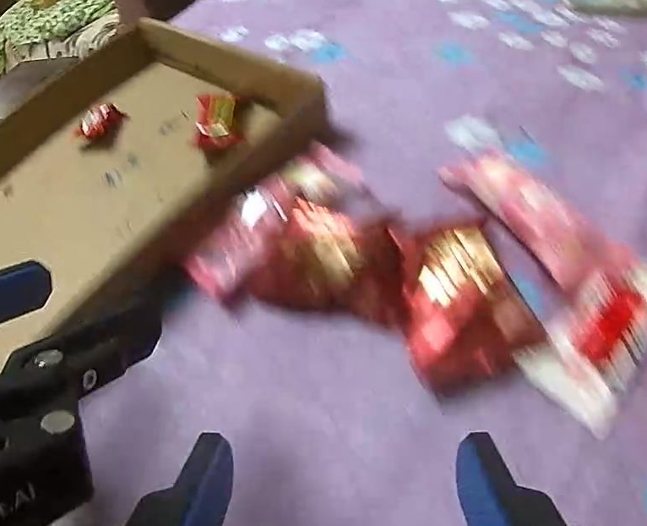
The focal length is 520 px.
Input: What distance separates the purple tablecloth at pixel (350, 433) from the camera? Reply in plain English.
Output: 19.0 centimeters or so.
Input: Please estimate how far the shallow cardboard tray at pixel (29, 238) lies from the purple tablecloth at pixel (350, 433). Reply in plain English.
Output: Around 23.5 centimeters, point to point.
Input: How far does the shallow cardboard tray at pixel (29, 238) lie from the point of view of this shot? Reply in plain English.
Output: The shallow cardboard tray at pixel (29, 238) sits about 29.0 centimeters away.
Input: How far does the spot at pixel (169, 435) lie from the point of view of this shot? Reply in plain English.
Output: About 20.3 centimeters.
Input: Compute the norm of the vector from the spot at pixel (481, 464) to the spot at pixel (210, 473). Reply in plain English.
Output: Close to 5.7 centimeters.
